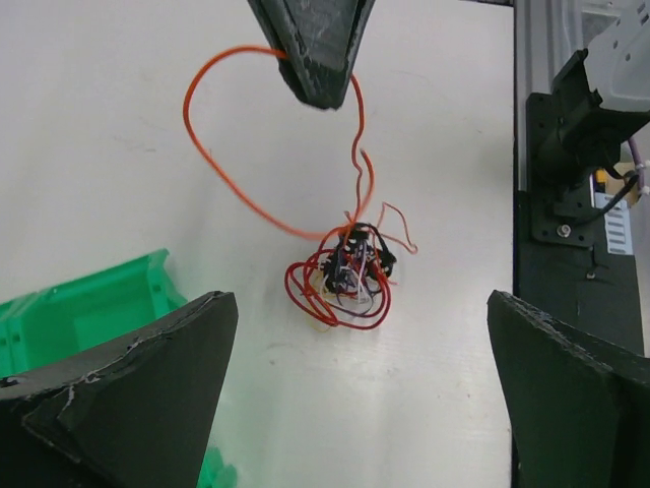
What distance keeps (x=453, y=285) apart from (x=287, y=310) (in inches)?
6.73

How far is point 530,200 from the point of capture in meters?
0.47

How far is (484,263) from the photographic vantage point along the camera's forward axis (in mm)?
454

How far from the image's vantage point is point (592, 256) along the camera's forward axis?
45.2 cm

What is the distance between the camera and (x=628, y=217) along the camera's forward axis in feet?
1.53

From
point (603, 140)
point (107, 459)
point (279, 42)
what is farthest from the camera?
point (603, 140)

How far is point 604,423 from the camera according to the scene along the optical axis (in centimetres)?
7.1

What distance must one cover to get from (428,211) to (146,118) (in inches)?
13.38

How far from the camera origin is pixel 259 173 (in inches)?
19.61

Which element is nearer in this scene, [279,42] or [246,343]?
[279,42]

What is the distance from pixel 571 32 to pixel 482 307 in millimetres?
406

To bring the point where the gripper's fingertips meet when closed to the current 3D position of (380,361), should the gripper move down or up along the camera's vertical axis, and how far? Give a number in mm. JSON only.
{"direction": "down", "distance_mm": 94}

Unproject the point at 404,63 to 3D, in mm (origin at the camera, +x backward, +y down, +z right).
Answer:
(-546, -226, 100)

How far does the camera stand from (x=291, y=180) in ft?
1.62

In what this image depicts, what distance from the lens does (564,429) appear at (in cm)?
8.7

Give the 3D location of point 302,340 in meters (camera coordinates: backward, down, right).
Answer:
(-0.434, 0.094, -0.021)

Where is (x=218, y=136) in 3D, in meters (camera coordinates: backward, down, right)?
(-0.516, -0.122, -0.120)

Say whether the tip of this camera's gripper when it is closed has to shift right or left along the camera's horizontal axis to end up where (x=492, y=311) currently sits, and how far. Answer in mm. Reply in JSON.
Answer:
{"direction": "right", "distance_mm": 43}

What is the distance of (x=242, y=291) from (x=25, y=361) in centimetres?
18.1

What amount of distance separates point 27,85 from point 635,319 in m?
0.73

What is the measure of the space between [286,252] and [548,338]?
1.249 feet

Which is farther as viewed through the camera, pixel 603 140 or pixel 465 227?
pixel 465 227

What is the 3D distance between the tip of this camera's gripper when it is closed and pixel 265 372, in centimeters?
30.2

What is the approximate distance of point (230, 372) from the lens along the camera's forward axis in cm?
42.6

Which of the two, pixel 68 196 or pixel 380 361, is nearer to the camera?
pixel 380 361

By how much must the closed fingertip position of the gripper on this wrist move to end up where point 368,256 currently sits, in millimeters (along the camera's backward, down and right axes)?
(-253, -8, 28)

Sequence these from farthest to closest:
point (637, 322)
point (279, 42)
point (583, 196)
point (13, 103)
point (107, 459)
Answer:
1. point (13, 103)
2. point (583, 196)
3. point (637, 322)
4. point (279, 42)
5. point (107, 459)
